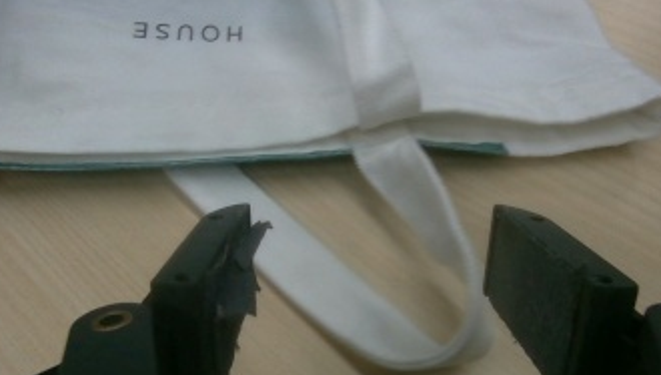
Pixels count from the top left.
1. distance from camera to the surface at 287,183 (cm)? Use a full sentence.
From the viewpoint of this photo, the surface at 287,183 is 19.7 centimeters away.
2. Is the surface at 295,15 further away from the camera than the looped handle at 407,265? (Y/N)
Y.
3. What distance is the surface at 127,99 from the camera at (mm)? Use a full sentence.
From the lens, the surface at 127,99 is about 209 millimeters away.
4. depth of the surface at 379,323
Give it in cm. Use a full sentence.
In camera coordinates, the surface at 379,323 has a depth of 15.6 centimeters.
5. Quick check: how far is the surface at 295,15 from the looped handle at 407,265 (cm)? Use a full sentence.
In the real scene, the surface at 295,15 and the looped handle at 407,265 are separated by 14.2 centimeters, point to point.
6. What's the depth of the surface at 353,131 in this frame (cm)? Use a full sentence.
The z-distance from the camera to the surface at 353,131 is 19.4 centimeters.
